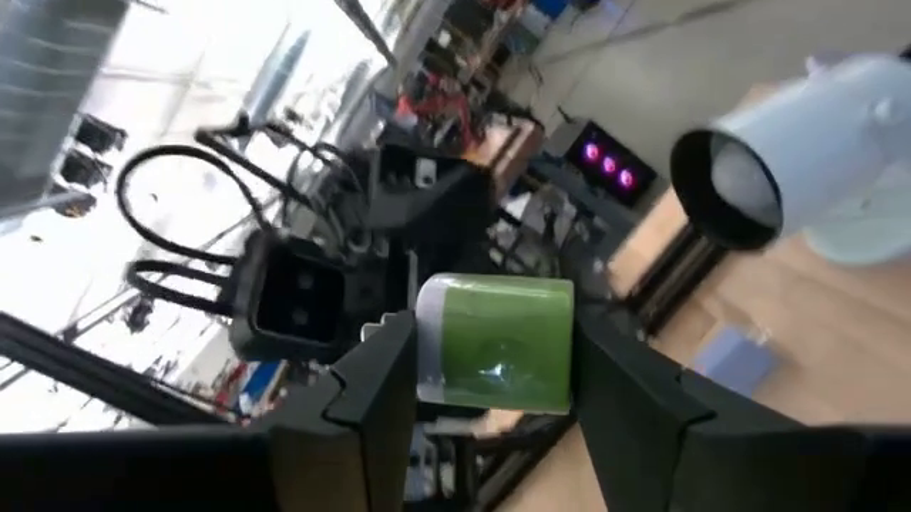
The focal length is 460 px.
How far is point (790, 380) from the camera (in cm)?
37.7
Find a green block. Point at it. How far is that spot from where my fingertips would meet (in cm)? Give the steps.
Where the fingertips would meet: at (498, 333), depth ≈ 10.9 cm
Green block: at (498, 346), depth ≈ 9.7 cm
Ahead = object depth - fingertip depth = 9.7 - 10.9 = -1.2 cm
Right of the fingertips ≈ -0.1 cm
Down from the fingertips ≈ 0.1 cm
Distance = sqrt(ahead^2 + right^2 + down^2) = sqrt((-1.2)^2 + (-0.1)^2 + 0.1^2) = 1.2 cm
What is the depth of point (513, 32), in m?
6.025
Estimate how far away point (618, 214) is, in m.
2.118
